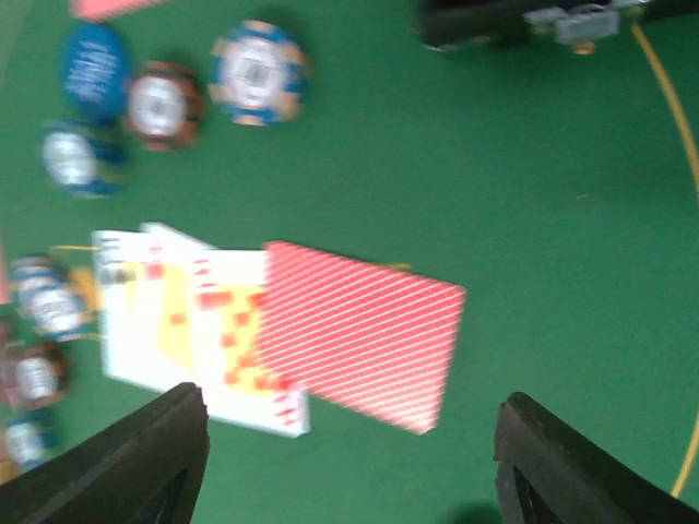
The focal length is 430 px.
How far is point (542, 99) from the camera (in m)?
0.141
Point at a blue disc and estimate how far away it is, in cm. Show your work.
Pixel: (95, 71)
Endpoints: (90, 118), (101, 25)
Size in the image = sqrt((101 - 90)^2 + (118 - 25)^2) = 94 px
Real size ≈ 4.7 cm
Depth = focal length * real size / size in the image = 430 * 4.7 / 94 = 21.5 cm
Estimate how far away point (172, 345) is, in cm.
23.2
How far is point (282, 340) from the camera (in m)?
0.200
